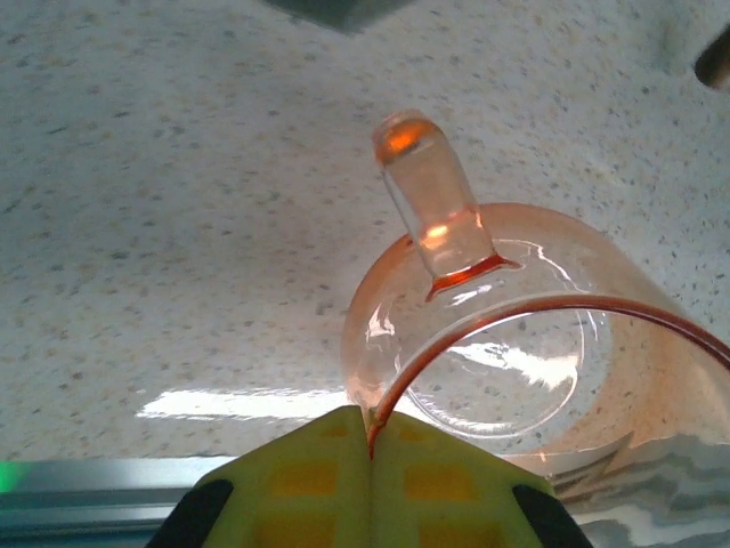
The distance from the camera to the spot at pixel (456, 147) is 206 millimeters.
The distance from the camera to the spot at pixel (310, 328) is 200 millimeters.
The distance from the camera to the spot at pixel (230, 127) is 186 millimeters.
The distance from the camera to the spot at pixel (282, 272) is 196 millimeters.
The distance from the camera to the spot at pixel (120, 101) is 177 millimeters.
